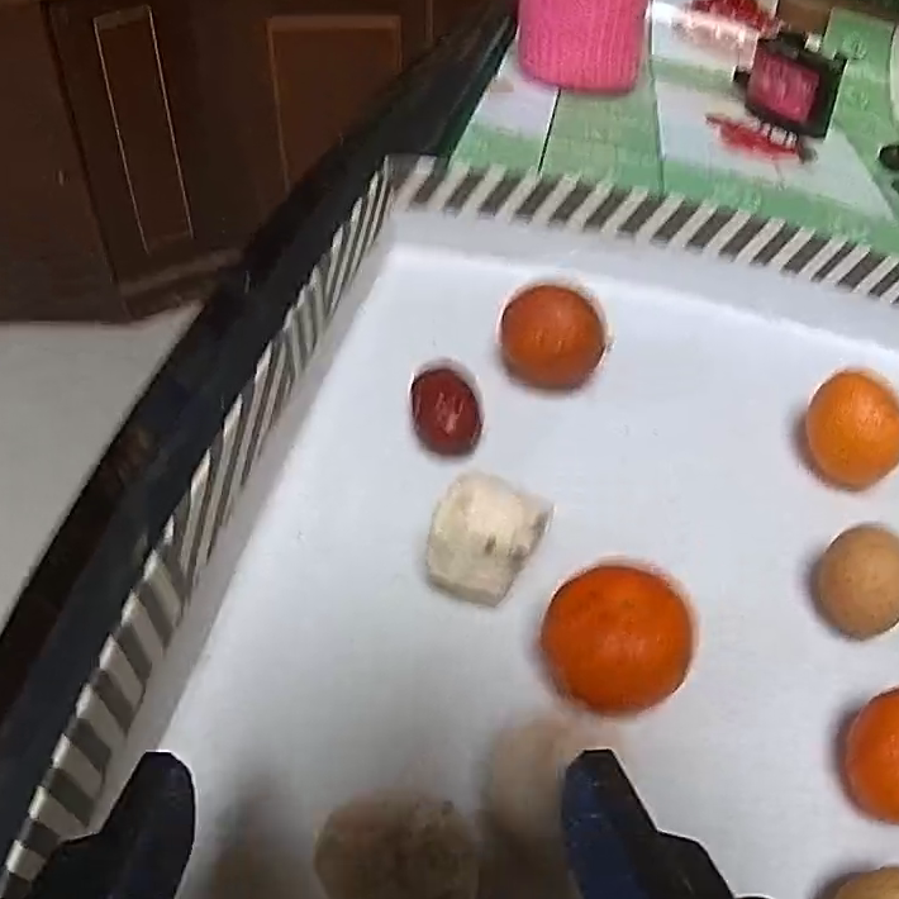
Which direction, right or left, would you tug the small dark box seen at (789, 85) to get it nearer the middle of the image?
Left.
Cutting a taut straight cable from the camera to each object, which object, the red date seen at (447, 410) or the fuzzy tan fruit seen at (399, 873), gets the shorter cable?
The fuzzy tan fruit.
